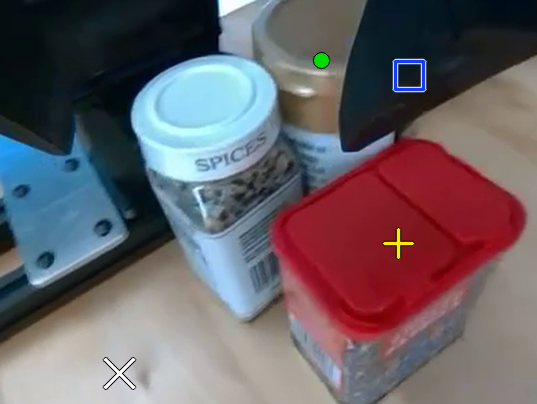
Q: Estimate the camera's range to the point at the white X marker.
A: Estimated at 19.2 centimetres.
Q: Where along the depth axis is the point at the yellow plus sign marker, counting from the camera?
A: It's about 12.2 centimetres away.
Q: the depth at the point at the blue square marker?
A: 7.1 centimetres from the camera.
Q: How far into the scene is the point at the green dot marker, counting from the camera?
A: The depth is 13.5 centimetres.
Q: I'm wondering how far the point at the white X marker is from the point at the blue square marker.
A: 17.8 centimetres or so.
